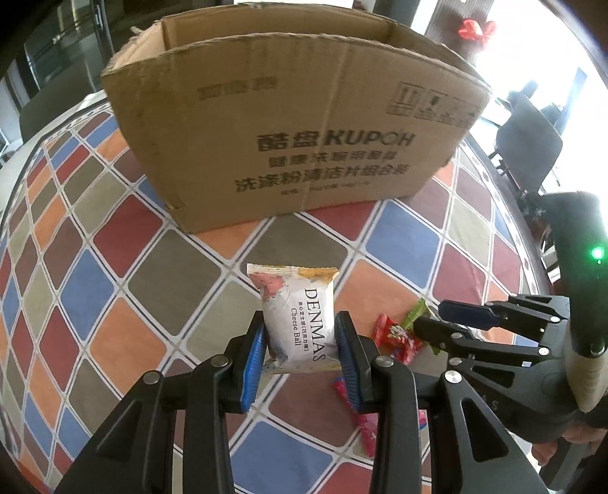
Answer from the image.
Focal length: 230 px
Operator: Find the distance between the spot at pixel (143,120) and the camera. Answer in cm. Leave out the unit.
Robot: 7.1
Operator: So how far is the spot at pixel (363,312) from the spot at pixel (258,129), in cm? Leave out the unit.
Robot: 14.6
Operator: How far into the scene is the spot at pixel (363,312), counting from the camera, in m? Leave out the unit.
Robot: 0.174
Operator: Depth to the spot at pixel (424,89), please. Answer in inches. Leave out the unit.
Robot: 3.5
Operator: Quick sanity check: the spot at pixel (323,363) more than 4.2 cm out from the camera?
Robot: yes
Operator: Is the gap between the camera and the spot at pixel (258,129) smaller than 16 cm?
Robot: yes
